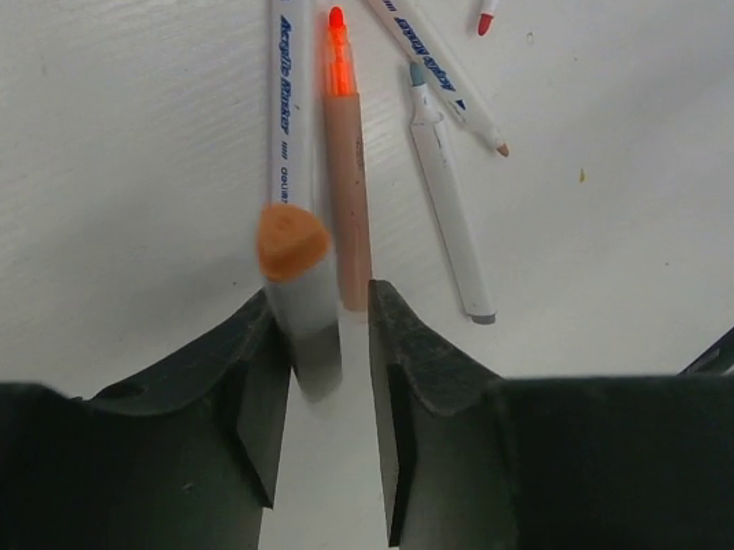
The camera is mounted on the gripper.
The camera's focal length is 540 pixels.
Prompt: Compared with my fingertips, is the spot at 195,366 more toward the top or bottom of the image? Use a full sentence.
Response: The spot at 195,366 is closer to the bottom edge than the fingertips.

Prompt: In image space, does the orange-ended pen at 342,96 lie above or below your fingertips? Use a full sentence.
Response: In the picture, the orange-ended pen at 342,96 is above the fingertips.

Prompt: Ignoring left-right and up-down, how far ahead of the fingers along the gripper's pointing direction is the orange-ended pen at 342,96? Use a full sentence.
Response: The remaining forward travel before the fingers are even with the orange-ended pen at 342,96 is 2.2 inches.

